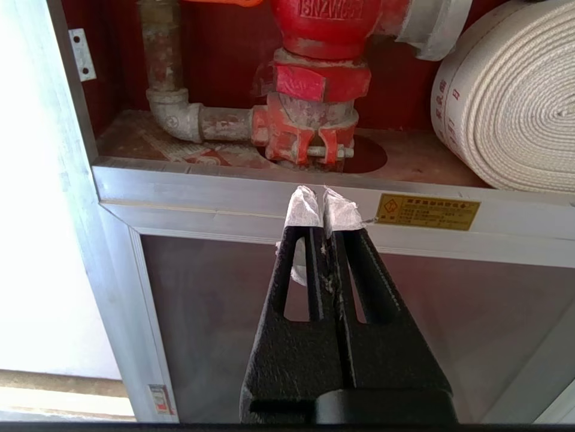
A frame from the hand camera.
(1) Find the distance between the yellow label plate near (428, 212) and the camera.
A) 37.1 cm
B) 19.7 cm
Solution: A
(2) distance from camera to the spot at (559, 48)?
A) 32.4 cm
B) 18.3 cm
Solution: A
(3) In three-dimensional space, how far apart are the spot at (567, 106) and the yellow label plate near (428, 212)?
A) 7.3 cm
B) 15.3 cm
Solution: B
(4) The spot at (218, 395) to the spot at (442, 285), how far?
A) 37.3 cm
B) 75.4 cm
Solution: A
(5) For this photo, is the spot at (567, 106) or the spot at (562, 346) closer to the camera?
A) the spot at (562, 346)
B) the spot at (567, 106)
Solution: B
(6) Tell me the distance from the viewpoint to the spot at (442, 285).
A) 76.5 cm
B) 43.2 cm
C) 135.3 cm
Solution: B
